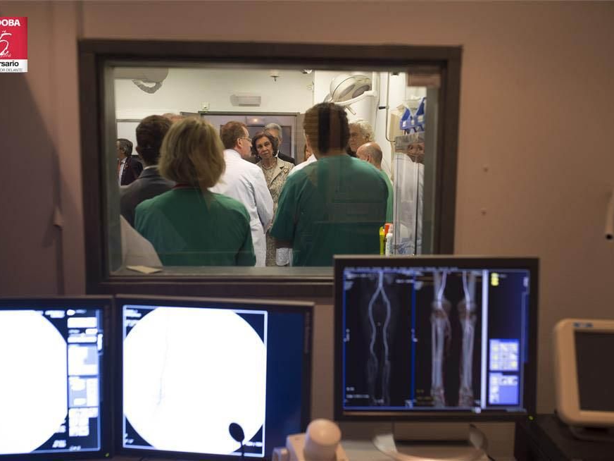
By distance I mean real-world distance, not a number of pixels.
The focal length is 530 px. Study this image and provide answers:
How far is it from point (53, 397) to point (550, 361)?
4.20 feet

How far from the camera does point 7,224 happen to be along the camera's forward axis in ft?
4.58

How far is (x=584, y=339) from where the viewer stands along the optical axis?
1.12m

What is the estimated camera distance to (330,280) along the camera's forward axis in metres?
1.47

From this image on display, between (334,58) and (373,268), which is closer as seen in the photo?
(373,268)

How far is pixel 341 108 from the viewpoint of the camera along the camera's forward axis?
2160 millimetres

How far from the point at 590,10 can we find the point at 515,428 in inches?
43.7

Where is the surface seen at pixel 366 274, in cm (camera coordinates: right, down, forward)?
(13, 10, 116)

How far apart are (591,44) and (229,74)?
6.82ft

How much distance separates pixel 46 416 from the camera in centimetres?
115

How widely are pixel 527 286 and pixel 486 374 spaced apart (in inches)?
8.6

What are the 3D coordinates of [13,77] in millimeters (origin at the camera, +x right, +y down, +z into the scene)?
(-746, -389, 1347)

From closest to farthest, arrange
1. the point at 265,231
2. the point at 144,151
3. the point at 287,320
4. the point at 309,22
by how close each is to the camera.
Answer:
the point at 287,320 < the point at 309,22 < the point at 144,151 < the point at 265,231

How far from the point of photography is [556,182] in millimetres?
1436

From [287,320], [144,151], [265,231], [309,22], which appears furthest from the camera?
[265,231]

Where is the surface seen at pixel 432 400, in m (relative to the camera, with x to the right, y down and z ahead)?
(0.28, 0.38, 1.19)

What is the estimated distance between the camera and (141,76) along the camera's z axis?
177cm

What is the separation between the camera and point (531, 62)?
1389 mm

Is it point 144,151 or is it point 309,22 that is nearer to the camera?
point 309,22

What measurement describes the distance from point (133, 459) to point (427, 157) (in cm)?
112

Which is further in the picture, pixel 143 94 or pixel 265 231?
pixel 265 231

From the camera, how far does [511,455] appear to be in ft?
4.79

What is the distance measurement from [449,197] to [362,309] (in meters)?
0.44
